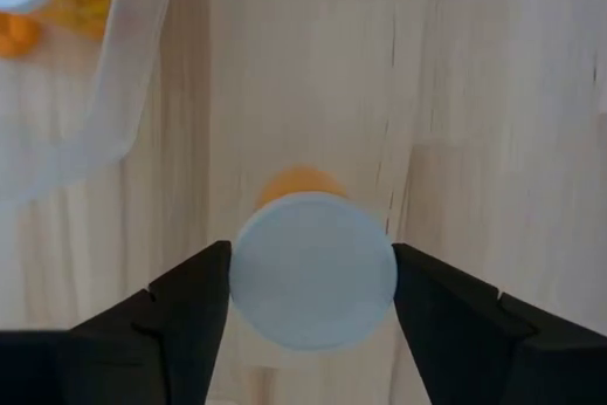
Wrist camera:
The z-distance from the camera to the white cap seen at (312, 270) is 10.1 cm.
